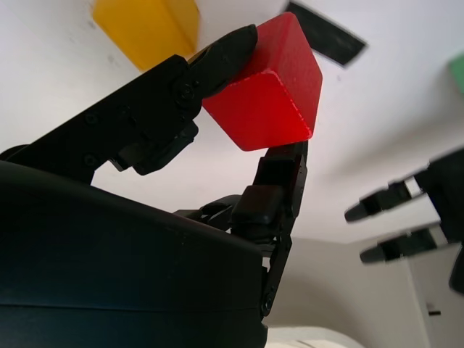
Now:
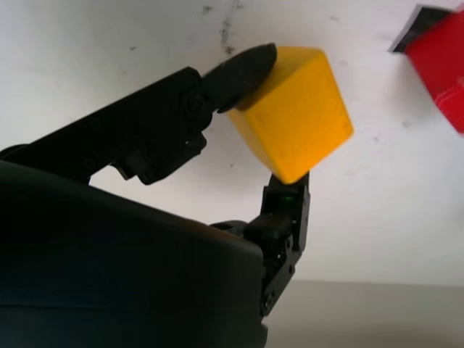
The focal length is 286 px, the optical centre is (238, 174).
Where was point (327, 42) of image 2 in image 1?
[220, 10]
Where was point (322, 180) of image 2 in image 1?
[217, 134]
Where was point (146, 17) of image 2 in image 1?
out of view
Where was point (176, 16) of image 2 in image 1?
out of view
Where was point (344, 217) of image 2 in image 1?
[235, 171]
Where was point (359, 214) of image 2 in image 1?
[248, 169]
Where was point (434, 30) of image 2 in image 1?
[299, 24]
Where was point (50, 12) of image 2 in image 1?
out of view
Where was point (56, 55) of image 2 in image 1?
out of view
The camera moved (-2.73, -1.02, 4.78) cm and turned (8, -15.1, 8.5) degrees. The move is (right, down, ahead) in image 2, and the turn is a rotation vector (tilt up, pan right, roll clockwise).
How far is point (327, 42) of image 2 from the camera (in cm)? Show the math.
Match in image 1: (220, 10)
Lens distortion: small
Without the rotation = (220, 10) rotated by (-8, 15.1, -8.5) degrees = (275, 57)
Shift in x = 275 - 327 = -52 px
Pixels from centre = 275 - 238 = 37 px
Depth = (focal length · move right - pixels from centre · move ahead) / shift = (286 · (-2.73) - 37 · 4.78) / (-52) = (-780.78 - 176.86) / (-52) = -957.64 / (-52) = 18.4 cm
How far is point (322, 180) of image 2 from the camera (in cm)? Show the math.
Match in image 1: (217, 134)
Lens distortion: small
Without the rotation = (217, 134) rotated by (-8, 15.1, -8.5) degrees = (290, 172)
Shift in x = 290 - 322 = -32 px
Pixels from centre = 290 - 238 = 52 px
Depth = (focal length · move right - pixels from centre · move ahead) / shift = (286 · (-2.73) - 52 · 4.78) / (-32) = (-780.78 - 248.56) / (-32) = -1029.34 / (-32) = 32.2 cm
